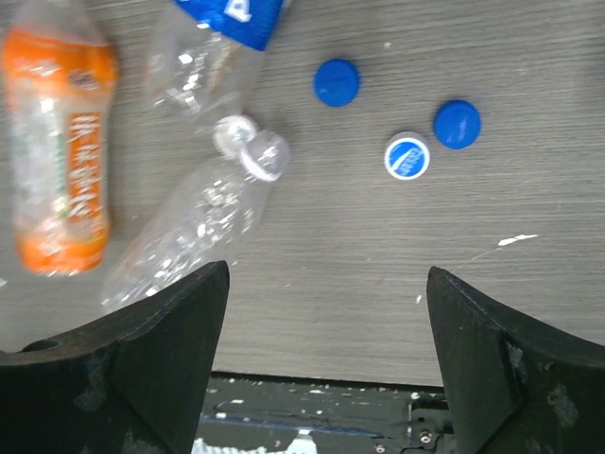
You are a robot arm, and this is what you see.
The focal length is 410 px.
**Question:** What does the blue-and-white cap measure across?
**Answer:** 30 mm

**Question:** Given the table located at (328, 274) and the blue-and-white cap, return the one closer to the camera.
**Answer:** the blue-and-white cap

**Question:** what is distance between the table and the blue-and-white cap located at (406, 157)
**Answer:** 123 mm

